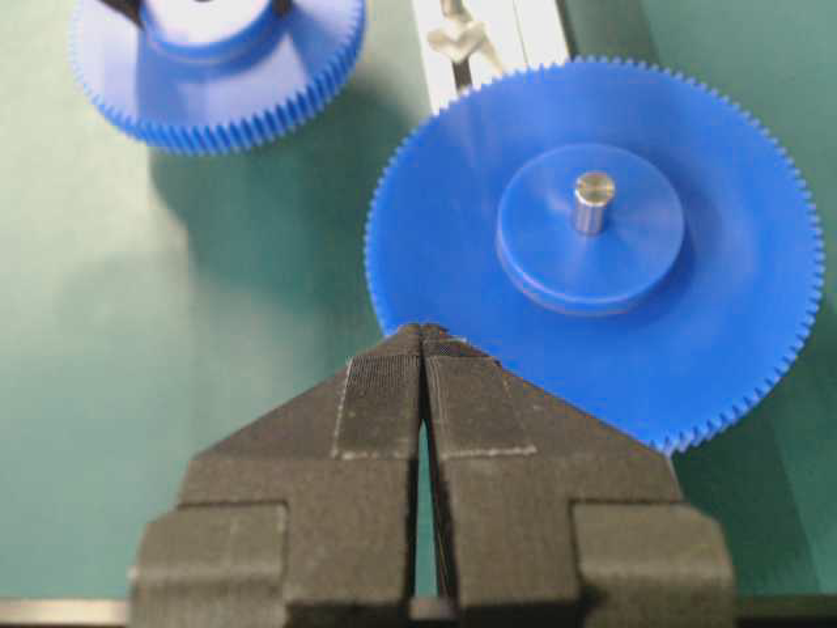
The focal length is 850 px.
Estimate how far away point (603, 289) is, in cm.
25.7
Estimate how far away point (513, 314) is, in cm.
26.8
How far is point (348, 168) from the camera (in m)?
0.35
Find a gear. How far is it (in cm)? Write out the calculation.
Position in the image: (661, 321)
Endpoints: (402, 147), (811, 323)
Size in the image = sqrt((811 - 402)**2 + (323 - 147)**2) = 445 px
Actual size ~ 14.3 cm
Depth = focal length * actual size / size in the image = 850 * 14.3 / 445 = 27.3 cm
